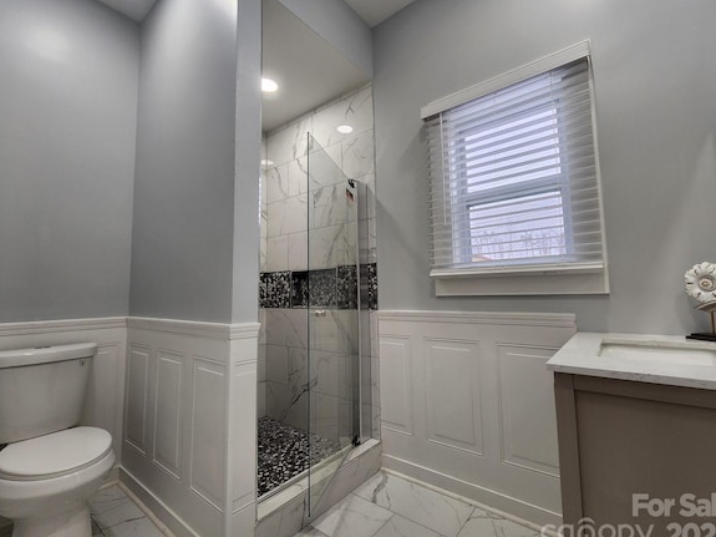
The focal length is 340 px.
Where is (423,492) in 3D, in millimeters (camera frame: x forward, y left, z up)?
(1820, -356, -1204)

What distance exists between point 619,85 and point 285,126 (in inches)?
88.8

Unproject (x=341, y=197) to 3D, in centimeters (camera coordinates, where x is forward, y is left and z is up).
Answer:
(200, 9, 42)

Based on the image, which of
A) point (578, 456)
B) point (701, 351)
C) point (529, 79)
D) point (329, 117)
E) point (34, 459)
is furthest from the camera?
point (329, 117)

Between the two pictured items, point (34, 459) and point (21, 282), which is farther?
point (21, 282)

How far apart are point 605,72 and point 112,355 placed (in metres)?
2.91

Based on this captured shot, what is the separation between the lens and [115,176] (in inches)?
82.2

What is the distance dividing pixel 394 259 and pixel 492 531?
1.42 meters

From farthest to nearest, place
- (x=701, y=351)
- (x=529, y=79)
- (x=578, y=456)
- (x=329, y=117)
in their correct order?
(x=329, y=117) > (x=529, y=79) > (x=701, y=351) > (x=578, y=456)

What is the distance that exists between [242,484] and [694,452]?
1420 mm

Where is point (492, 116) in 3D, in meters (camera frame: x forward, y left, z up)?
(1.74, -0.69, 0.78)

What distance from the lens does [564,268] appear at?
4.85 feet

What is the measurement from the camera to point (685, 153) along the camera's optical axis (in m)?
1.29

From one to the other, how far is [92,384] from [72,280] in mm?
586

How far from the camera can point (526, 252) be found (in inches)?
63.4

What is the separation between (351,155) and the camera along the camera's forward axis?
233 centimetres

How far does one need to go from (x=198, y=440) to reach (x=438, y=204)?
1.64 meters

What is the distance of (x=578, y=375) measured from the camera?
88cm

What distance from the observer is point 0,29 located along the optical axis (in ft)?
5.63

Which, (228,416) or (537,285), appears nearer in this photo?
(228,416)

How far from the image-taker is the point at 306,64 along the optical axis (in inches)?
84.0

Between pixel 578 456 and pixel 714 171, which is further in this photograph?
pixel 714 171

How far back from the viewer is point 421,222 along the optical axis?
199 cm
